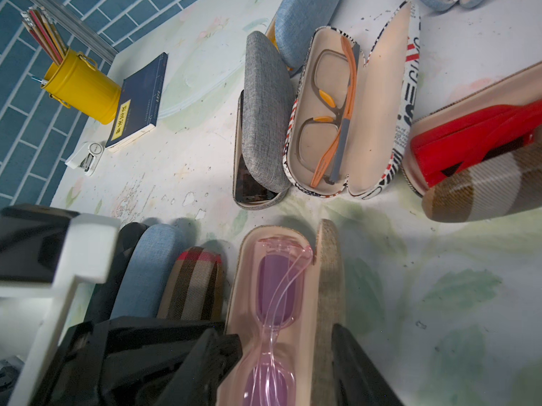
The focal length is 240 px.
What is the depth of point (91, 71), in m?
0.51
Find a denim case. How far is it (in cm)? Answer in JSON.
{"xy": [151, 267], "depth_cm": 25.6}
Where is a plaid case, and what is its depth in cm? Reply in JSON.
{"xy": [195, 283], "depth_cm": 22.1}
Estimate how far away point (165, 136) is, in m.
0.41
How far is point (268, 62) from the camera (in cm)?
22.2
